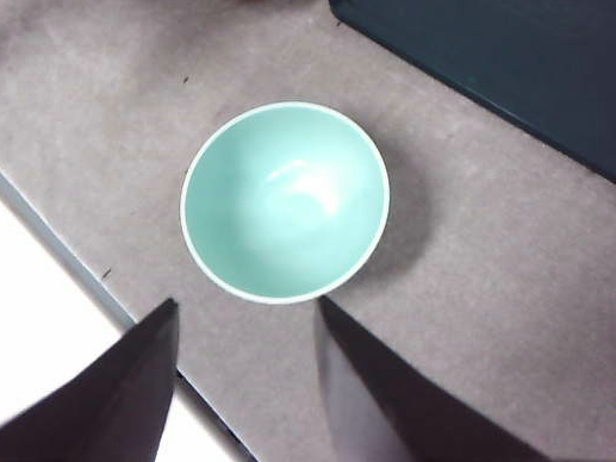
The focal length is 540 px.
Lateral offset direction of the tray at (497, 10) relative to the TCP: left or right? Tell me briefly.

It's right for the tray at (497, 10).

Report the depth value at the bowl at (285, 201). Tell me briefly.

Somewhere near 0.357 m.

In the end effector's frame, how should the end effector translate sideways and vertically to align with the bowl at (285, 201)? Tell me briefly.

Move 0.027 m right and 0.067 m down.

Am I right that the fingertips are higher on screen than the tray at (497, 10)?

No.

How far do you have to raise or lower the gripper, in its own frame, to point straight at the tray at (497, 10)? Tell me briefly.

I'd say 0.052 m up.

